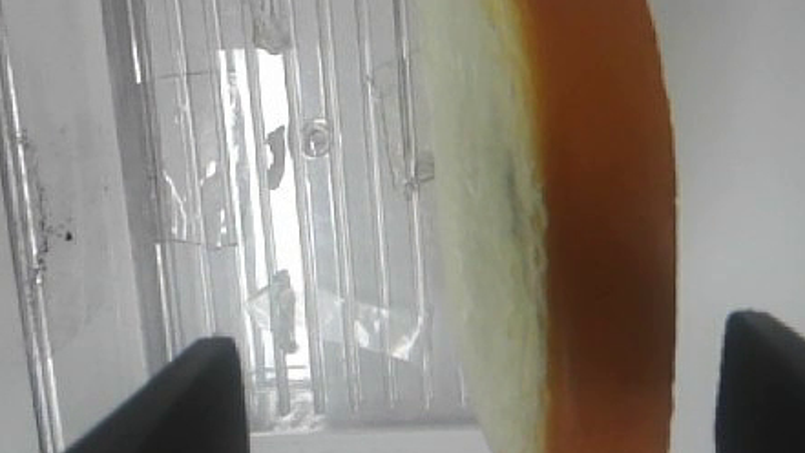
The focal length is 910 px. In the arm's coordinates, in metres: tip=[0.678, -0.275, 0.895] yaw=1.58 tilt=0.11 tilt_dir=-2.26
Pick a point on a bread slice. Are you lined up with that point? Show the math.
Bread slice: pixel (592, 263)
Going straight down, the gripper lands at: (497, 113)
Gap right in the image ≈ 0.015 m
Gap up in the image ≈ 0.019 m, after correcting for the viewing angle (in raw pixels, the point is below the landing spot)
Image right, in the arm's axes = (cos(yaw), sin(yaw)) = (cos(1.58), sin(1.58)) = (-0.009, 1.000)
Image up, in the arm's axes = (-sin(yaw), cos(yaw)) = (-1.000, -0.009)
Move = gap right × image right + gap up × image up = 0.015 × (-0.009, 1.000) + 0.019 × (-1.000, -0.009) = (-0.019, 0.015) m
Target = tip + move = (0.678, -0.275) + (-0.019, 0.015) = (0.659, -0.260) m
Distance to move = √((-0.019)² + 0.015²) = 0.024 m
Lined up (within 0.02 m)? 0.024 ≥ 0.02, so no
